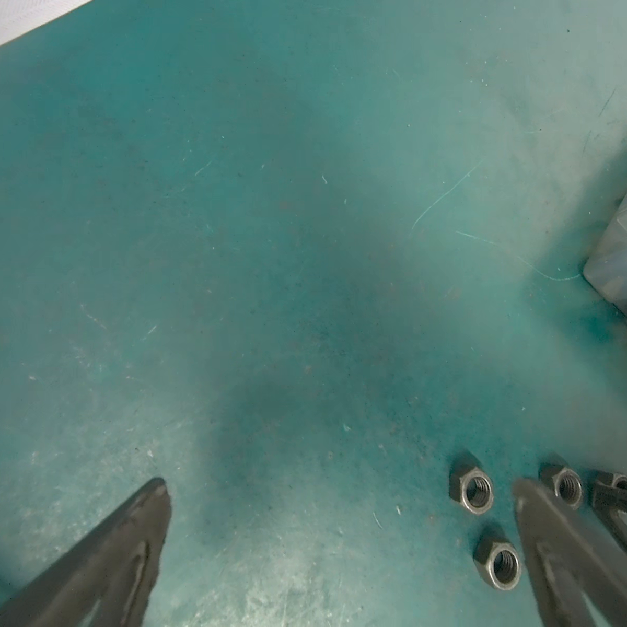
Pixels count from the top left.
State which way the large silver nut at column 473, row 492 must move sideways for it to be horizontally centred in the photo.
Left
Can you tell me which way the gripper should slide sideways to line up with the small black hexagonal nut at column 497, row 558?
Right
